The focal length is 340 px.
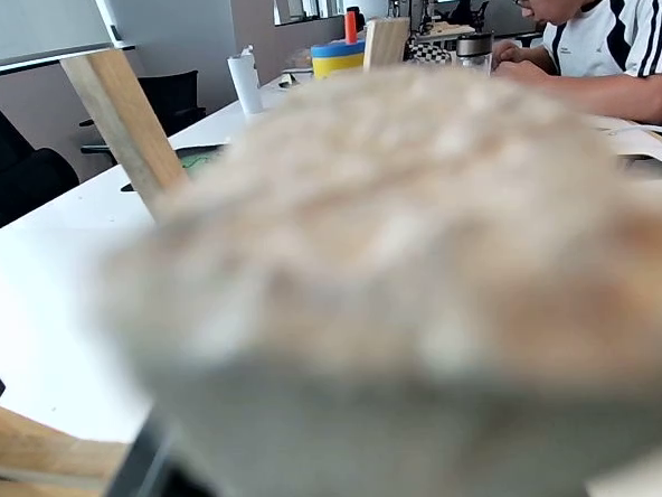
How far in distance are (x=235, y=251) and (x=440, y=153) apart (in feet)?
0.135

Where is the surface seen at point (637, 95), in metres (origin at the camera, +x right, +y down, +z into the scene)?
(0.577, -0.287, 0.634)

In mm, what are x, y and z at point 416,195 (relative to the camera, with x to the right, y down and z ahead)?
(15, -9, 59)

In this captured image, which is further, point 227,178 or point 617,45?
point 617,45

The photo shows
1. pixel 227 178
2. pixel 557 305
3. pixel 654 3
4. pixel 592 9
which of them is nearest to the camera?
pixel 557 305

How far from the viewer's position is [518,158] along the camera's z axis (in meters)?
0.061

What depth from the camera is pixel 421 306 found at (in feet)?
0.167

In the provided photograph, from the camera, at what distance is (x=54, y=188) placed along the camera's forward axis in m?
1.288

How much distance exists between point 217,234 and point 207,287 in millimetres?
11

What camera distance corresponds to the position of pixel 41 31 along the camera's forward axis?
1759 mm

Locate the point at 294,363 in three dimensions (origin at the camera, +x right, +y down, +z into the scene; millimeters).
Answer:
(-5, 17, 50)

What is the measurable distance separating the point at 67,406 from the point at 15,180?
1.306 metres

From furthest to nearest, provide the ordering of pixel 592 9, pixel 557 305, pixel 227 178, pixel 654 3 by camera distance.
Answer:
pixel 592 9
pixel 654 3
pixel 227 178
pixel 557 305

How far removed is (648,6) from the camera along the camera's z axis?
0.620 meters

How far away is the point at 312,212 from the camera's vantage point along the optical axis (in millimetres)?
60

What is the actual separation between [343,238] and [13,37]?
2395 mm

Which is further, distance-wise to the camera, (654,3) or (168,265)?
(654,3)

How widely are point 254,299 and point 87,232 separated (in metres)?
0.577

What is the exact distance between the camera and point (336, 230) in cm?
5.8

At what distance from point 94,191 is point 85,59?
21.52 inches

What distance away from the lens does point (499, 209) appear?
0.055 meters

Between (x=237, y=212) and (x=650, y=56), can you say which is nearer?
(x=237, y=212)

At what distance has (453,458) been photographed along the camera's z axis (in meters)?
0.053
